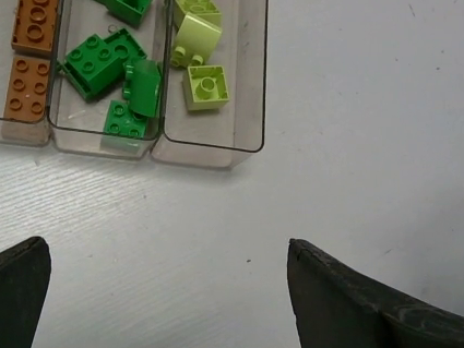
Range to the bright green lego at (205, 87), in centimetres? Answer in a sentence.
The estimated depth of the bright green lego at (205, 87) from the camera is 36.8 cm.
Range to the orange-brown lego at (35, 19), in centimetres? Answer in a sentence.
The estimated depth of the orange-brown lego at (35, 19) from the camera is 34.3 cm.
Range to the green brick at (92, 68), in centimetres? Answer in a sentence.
The estimated depth of the green brick at (92, 68) from the camera is 32.0 cm.
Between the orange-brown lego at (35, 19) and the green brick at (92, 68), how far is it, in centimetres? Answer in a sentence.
The distance separating the green brick at (92, 68) and the orange-brown lego at (35, 19) is roughly 7.3 cm.
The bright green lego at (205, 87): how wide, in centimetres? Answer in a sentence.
Measured across, the bright green lego at (205, 87) comes to 3.6 cm.
